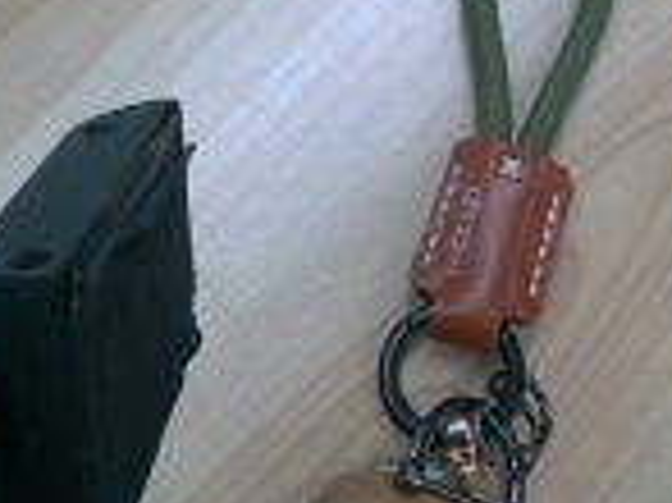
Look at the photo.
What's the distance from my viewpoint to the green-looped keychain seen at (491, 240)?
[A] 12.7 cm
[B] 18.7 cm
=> B
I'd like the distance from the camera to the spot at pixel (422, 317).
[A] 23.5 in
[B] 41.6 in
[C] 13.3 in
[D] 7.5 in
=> D
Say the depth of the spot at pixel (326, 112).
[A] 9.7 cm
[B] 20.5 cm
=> B
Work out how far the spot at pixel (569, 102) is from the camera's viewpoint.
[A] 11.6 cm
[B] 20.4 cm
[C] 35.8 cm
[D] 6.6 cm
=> B
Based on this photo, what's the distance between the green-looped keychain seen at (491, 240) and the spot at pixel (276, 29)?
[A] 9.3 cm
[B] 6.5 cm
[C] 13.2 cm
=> B
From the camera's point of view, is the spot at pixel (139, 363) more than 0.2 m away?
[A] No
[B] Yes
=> A
